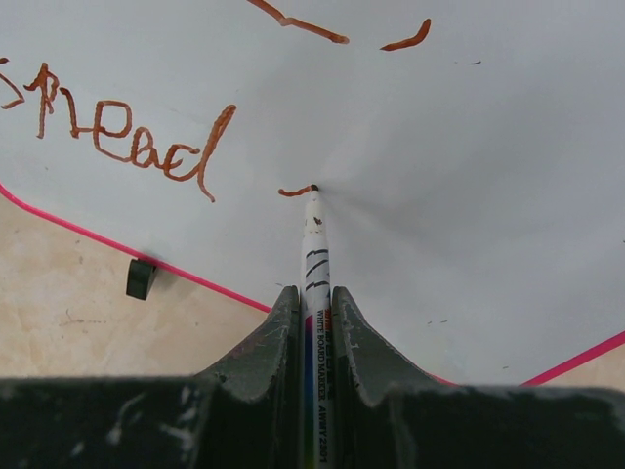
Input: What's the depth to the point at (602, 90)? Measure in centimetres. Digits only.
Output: 12.1
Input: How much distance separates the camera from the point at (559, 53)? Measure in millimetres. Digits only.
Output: 118
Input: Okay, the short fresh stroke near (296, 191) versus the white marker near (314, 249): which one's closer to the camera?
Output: white marker
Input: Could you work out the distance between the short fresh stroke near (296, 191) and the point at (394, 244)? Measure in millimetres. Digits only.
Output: 51
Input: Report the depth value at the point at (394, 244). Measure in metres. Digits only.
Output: 0.195
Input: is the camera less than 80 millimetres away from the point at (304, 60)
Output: No.
